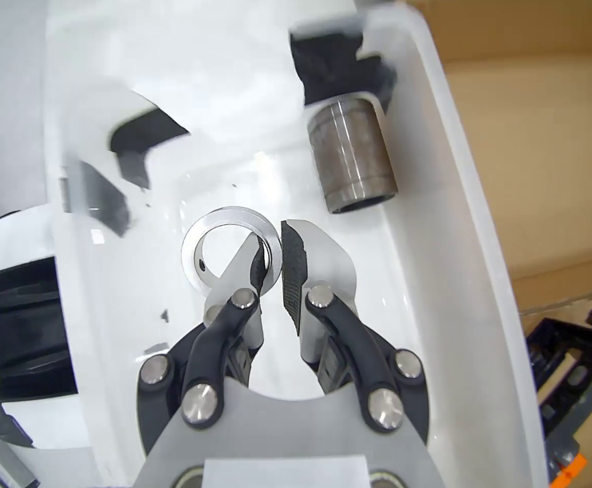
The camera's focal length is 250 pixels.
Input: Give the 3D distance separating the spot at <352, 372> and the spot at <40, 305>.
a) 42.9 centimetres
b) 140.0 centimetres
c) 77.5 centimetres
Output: c) 77.5 centimetres
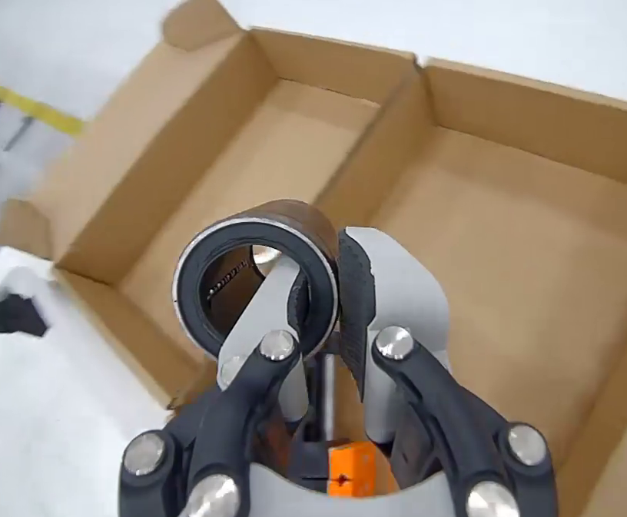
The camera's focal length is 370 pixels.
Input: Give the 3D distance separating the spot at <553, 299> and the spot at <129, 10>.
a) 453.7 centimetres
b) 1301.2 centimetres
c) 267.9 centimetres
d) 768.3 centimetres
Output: c) 267.9 centimetres
